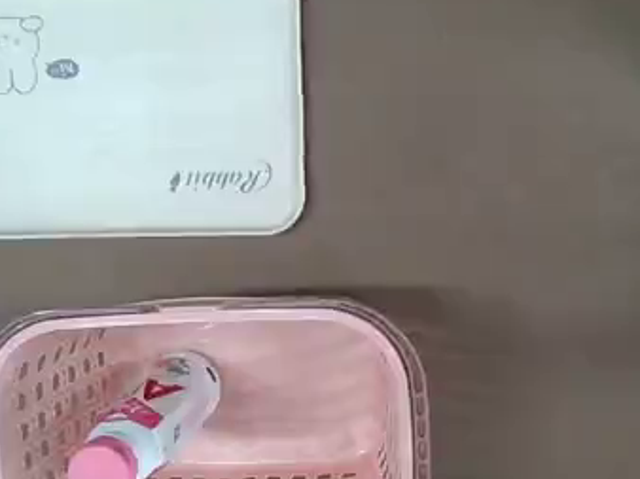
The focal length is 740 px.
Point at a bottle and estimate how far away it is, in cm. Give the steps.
Location: (139, 436)
Edges: (119, 404), (173, 458)
Apparent span = √((173 - 119)² + (458 - 404)²) = 76 px
True span ≈ 5.2 cm
Depth = focal length · true span / apparent span = 740 · 5.2 / 76 = 50.6 cm
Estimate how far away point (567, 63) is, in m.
0.60
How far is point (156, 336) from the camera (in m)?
0.65
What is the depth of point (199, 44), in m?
0.61
